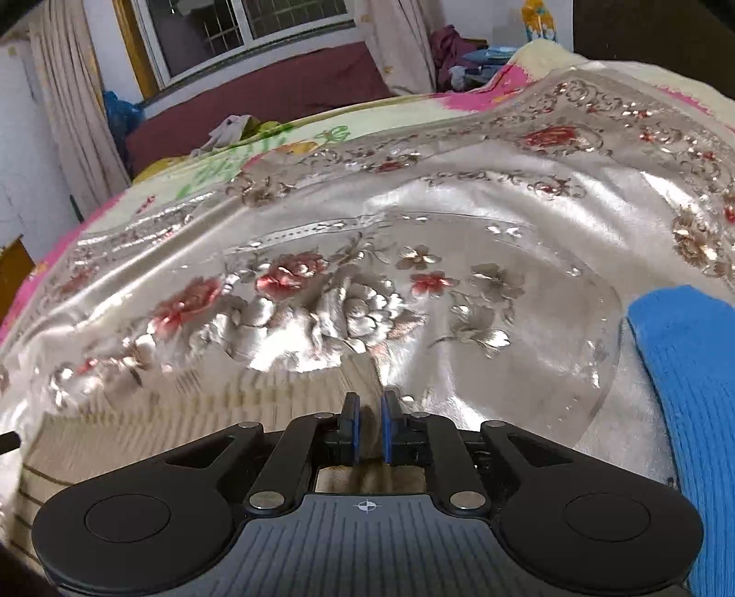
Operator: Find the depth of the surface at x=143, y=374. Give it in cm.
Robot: 27.7 centimeters
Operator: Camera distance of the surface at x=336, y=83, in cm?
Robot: 149.9 centimeters
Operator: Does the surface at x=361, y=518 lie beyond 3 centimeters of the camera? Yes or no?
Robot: Yes
